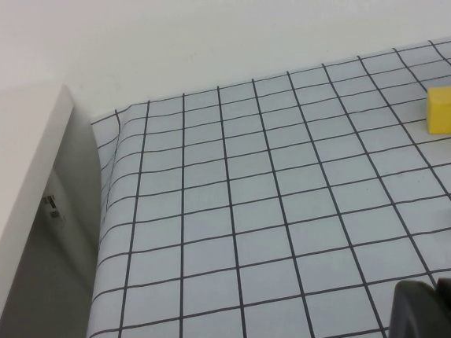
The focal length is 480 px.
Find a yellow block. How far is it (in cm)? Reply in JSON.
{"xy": [448, 104], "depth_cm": 51.4}
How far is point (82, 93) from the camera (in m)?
0.719
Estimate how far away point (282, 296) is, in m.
0.400
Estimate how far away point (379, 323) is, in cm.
36.6
